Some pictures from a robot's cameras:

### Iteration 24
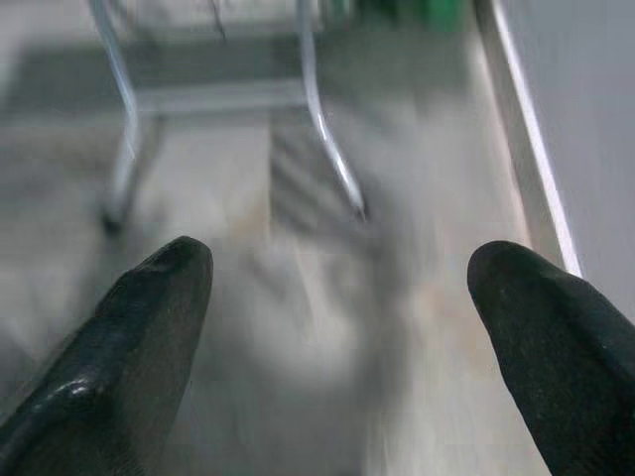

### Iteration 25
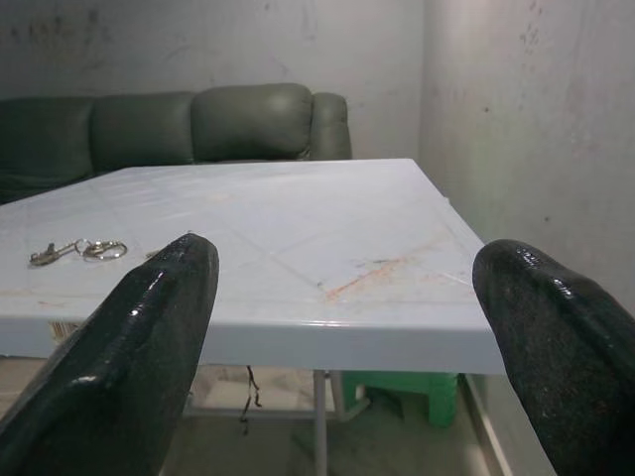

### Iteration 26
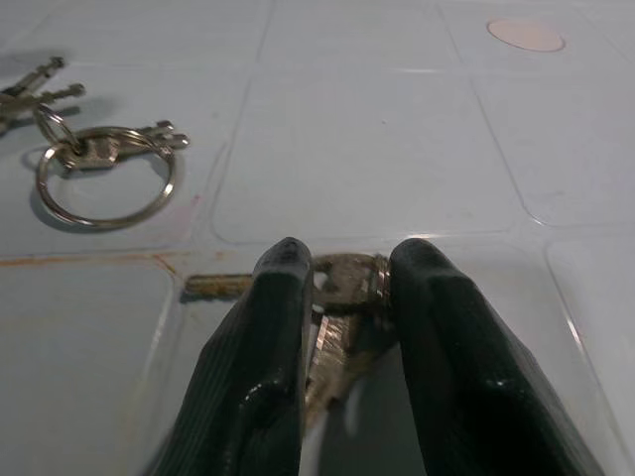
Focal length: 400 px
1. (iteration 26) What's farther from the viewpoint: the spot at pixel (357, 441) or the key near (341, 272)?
the key near (341, 272)
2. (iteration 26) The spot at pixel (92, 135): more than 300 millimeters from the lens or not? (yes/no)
no

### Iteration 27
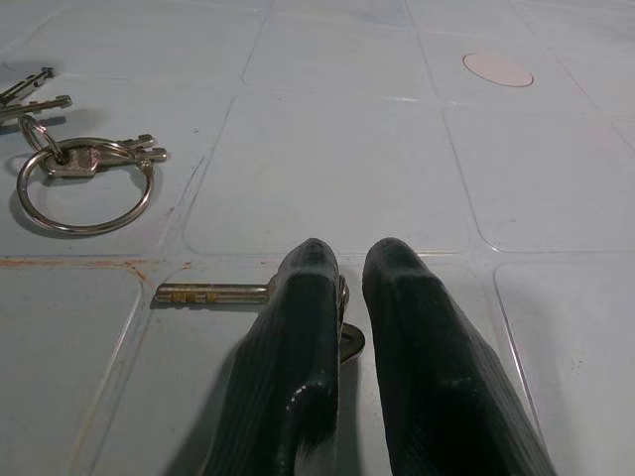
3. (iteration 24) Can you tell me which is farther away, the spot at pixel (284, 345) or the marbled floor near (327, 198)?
the marbled floor near (327, 198)
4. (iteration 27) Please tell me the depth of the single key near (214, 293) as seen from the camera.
123 millimeters

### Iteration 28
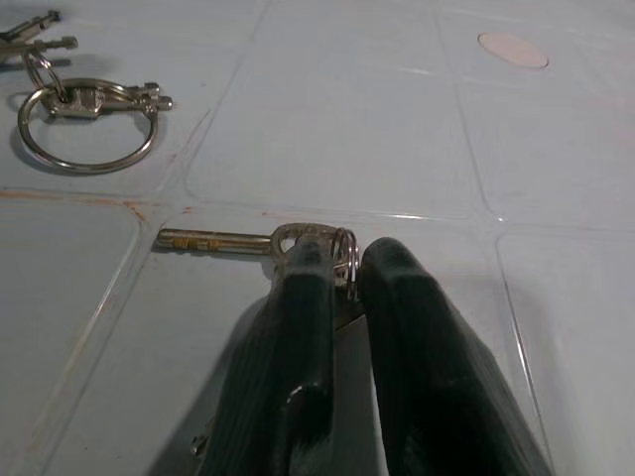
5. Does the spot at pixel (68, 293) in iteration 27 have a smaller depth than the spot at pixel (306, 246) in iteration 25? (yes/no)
yes
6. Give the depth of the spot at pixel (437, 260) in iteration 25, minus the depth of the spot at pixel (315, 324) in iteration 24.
-319 millimeters
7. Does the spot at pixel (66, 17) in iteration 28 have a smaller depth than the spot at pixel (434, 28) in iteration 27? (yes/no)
yes
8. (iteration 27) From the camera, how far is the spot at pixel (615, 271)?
149 millimeters
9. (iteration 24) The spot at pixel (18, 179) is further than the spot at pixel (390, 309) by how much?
175 millimeters
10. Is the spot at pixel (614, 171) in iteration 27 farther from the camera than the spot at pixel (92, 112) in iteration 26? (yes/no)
yes
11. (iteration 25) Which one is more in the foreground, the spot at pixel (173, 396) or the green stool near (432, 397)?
the spot at pixel (173, 396)
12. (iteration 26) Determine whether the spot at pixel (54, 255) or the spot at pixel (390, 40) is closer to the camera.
the spot at pixel (54, 255)
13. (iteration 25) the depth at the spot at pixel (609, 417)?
59 millimeters
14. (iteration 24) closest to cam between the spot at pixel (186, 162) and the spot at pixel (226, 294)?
the spot at pixel (226, 294)
